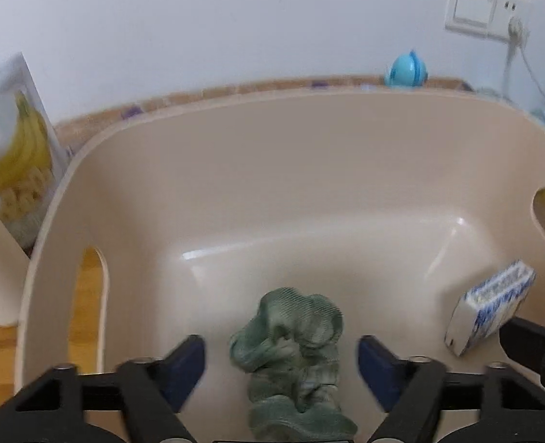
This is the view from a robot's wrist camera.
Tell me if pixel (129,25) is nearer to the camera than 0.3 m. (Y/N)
N
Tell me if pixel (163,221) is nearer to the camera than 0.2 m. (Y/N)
N
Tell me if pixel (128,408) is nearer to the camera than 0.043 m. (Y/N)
N
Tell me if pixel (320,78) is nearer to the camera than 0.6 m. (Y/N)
Y
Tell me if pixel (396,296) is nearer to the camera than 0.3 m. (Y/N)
Y
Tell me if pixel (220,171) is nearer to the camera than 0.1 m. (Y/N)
N
